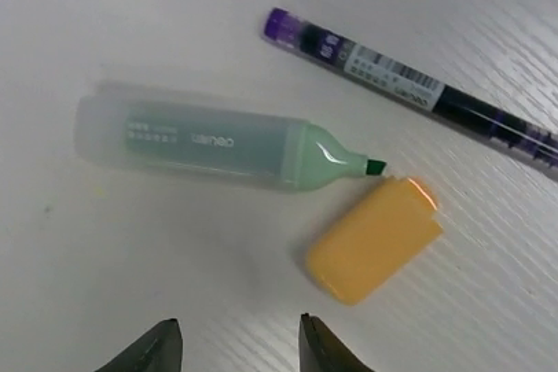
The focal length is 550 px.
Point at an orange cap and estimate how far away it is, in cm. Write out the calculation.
Pixel: (373, 239)
Opposite edges: (318, 284), (430, 191)
Apparent span = sqrt((430 - 318)^2 + (284 - 191)^2) = 146 px
True span ≈ 4.5 cm
Distance from the camera = focal length * true span / apparent span = 550 * 4.5 / 146 = 17.0 cm
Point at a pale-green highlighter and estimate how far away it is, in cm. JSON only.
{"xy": [216, 147], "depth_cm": 17.0}
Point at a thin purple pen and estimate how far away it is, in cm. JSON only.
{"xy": [476, 118], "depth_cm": 15.9}
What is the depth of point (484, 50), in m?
0.162
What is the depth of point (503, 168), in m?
0.167
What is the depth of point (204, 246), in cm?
19.1
